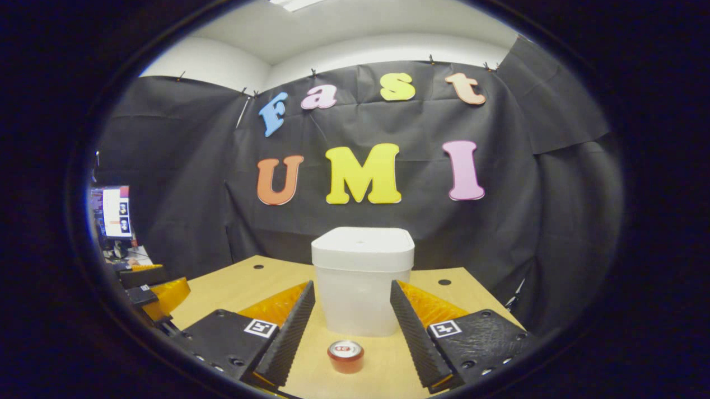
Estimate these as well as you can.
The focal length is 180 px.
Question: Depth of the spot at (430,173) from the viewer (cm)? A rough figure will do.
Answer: Its depth is about 73 centimeters.

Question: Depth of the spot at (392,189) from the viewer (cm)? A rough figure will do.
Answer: Its depth is about 78 centimeters.

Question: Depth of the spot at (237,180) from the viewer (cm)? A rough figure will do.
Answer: Its depth is about 98 centimeters.

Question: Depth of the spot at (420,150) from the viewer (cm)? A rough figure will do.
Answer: Its depth is about 75 centimeters.

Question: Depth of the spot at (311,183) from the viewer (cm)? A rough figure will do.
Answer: Its depth is about 89 centimeters.

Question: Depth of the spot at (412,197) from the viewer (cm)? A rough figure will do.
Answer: Its depth is about 75 centimeters.

